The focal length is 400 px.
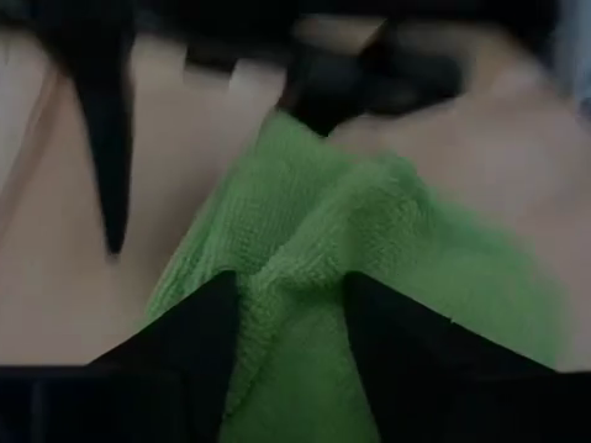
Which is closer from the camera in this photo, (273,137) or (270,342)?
(270,342)

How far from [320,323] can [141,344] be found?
2.45 inches

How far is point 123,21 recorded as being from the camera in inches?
4.76

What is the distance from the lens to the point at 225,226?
0.376 feet

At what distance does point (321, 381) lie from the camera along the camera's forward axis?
0.372ft

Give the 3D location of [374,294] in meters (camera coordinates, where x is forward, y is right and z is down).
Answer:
(0.091, 0.017, 0.016)

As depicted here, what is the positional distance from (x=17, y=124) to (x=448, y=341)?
22.2 cm

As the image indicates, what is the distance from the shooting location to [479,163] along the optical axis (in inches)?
9.03

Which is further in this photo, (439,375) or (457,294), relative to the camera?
(457,294)

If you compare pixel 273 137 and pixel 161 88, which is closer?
pixel 273 137

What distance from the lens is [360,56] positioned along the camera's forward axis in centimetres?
15.1

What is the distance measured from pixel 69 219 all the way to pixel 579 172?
0.27 meters

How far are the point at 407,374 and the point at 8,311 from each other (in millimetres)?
134

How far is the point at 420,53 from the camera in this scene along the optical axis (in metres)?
0.15

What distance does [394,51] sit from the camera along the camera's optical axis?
5.72 inches

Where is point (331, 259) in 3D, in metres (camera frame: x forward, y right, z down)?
(0.113, 0.010, 0.011)

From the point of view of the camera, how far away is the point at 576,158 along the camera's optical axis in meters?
0.25

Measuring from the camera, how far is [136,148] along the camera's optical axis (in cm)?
19.5

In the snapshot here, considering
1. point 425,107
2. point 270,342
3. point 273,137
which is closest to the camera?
point 270,342

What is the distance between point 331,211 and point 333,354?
4.1 cm

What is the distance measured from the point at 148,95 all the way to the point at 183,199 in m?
0.09

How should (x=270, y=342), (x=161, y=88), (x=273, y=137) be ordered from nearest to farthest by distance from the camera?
(x=270, y=342) → (x=273, y=137) → (x=161, y=88)

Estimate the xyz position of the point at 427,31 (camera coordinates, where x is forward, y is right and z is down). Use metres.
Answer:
(0.336, 0.107, -0.155)
